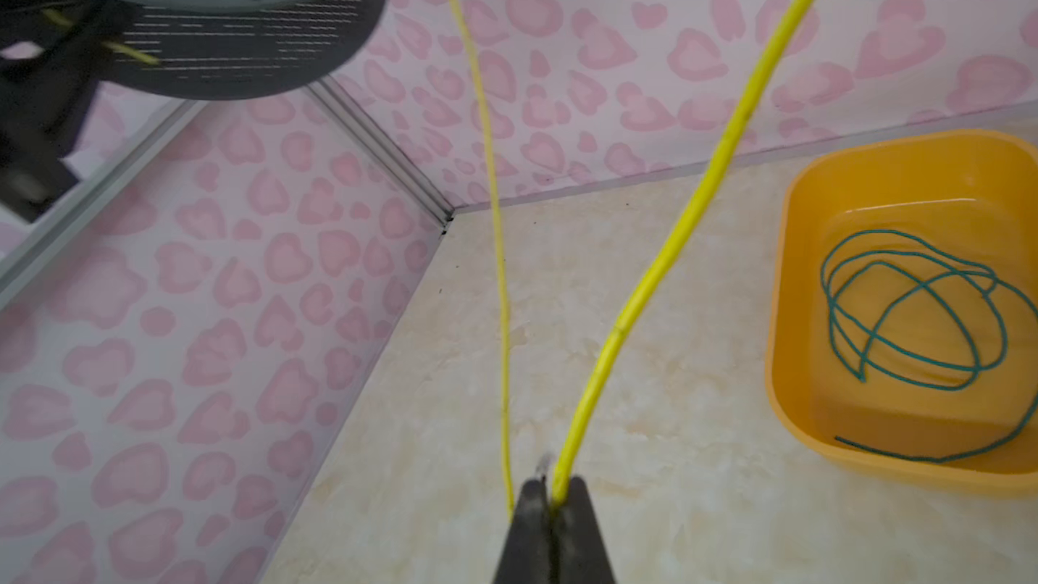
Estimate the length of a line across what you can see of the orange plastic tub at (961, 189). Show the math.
Real size ≈ 24.6 cm
Edge pixels: (893, 141), (955, 489)
Apparent size = √((955 − 893)² + (489 − 141)²) = 353 px
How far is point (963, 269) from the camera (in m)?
0.367
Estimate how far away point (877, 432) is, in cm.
33.7
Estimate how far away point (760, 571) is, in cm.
33.1
